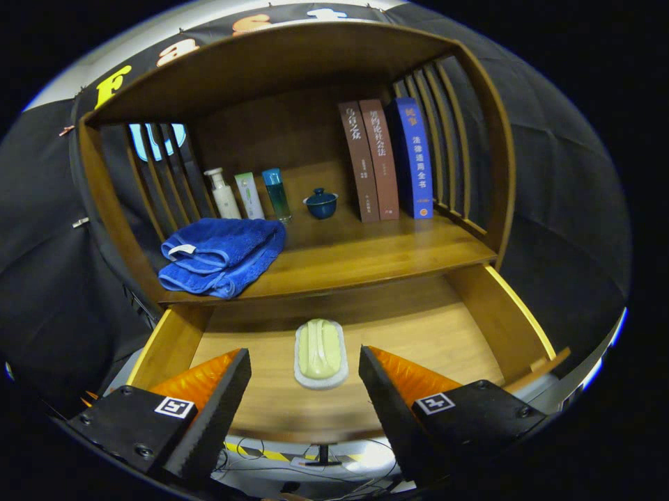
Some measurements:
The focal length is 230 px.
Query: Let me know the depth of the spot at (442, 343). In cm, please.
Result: ~28.6 cm
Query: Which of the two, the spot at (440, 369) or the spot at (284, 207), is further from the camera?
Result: the spot at (284, 207)
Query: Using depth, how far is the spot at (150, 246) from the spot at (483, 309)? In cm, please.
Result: ~134.8 cm
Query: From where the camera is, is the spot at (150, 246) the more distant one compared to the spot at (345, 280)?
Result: yes
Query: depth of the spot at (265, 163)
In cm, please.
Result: ~50.9 cm
